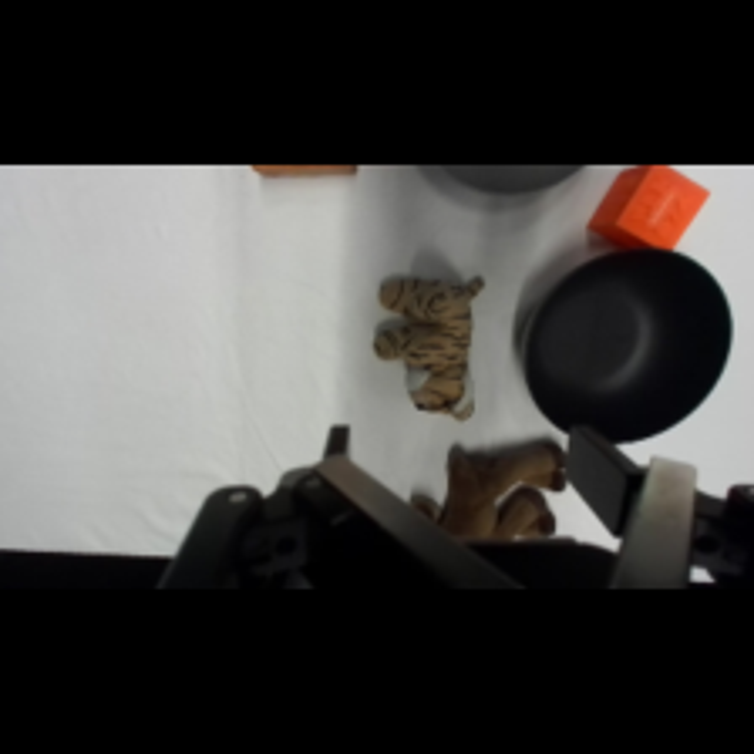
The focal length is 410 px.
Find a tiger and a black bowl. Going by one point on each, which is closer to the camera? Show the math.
Tiger: pixel (429, 341), depth: about 38.1 cm
Black bowl: pixel (627, 348), depth: about 42.6 cm
Depths: 38.1 < 42.6
Closer to the camera: tiger
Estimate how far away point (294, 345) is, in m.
0.432
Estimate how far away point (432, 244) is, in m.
0.401
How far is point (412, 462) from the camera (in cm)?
47.0
